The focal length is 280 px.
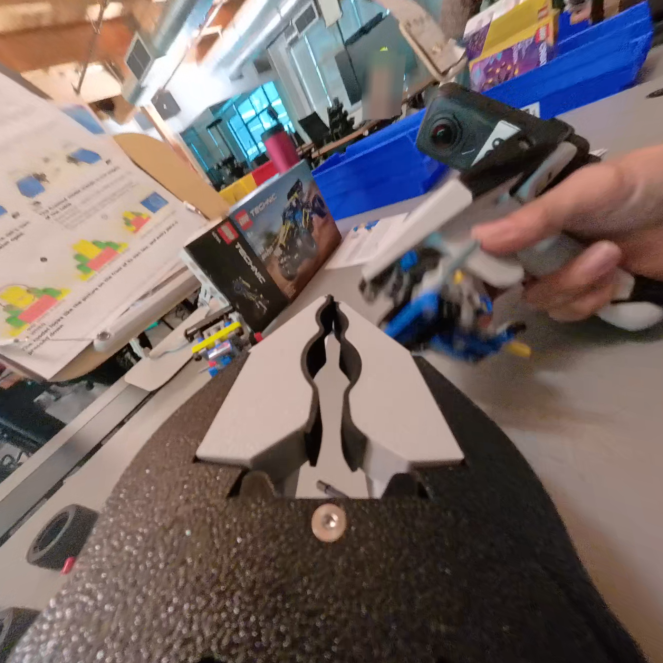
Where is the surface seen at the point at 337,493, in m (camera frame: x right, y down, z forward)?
(0.004, 0.099, 0.170)

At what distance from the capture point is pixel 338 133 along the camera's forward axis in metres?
3.00

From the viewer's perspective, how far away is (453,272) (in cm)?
12.9

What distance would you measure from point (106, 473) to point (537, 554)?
15.64 inches

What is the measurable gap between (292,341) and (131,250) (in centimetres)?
38.2

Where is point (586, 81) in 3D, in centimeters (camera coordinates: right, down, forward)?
(44.5, -43.6, 48.5)

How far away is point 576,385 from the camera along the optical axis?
0.518 feet

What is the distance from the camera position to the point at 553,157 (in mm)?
149

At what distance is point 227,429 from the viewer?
71 millimetres

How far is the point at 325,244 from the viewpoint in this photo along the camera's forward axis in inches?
18.67

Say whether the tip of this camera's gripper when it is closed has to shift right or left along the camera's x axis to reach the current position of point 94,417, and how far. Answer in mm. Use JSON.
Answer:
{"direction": "left", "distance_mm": 368}

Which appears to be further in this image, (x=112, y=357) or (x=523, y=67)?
(x=112, y=357)

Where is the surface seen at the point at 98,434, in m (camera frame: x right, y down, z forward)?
(-0.320, 0.141, 0.382)

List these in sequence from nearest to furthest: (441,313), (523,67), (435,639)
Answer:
(435,639) < (441,313) < (523,67)

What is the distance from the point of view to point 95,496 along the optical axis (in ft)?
0.93

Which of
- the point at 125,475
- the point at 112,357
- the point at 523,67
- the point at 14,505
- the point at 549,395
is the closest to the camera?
the point at 125,475

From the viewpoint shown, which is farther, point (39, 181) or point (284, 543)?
point (39, 181)

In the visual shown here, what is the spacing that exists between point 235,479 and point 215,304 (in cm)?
54.1

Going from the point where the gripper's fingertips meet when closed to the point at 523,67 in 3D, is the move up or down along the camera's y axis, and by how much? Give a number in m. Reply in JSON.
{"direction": "up", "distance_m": 0.502}

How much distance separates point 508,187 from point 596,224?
4.7 cm

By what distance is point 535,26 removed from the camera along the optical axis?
49.9cm

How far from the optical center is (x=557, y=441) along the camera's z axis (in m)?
0.14

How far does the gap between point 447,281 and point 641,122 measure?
1.493 feet

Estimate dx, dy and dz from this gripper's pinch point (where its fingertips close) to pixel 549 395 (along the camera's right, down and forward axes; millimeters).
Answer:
(126, 51, 7)

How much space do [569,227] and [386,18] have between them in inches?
284.00

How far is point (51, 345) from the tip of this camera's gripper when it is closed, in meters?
0.34

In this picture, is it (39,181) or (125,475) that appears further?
(39,181)
